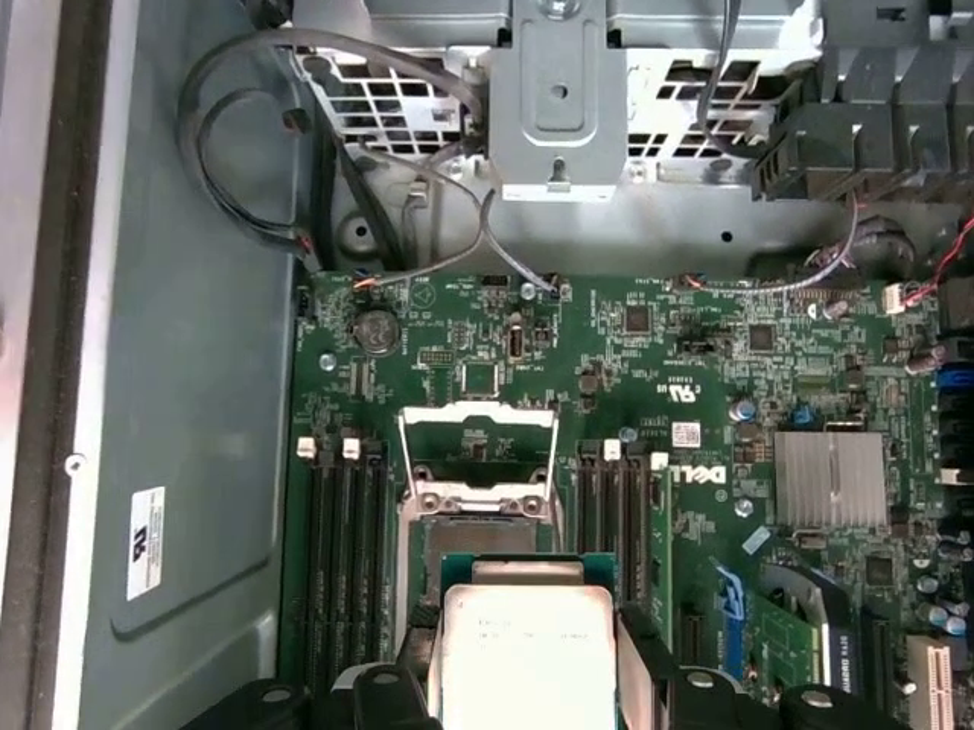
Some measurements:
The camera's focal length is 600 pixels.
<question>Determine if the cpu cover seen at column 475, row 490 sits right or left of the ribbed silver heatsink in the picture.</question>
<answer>left</answer>
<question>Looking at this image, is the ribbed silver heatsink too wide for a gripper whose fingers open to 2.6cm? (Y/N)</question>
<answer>Y.</answer>
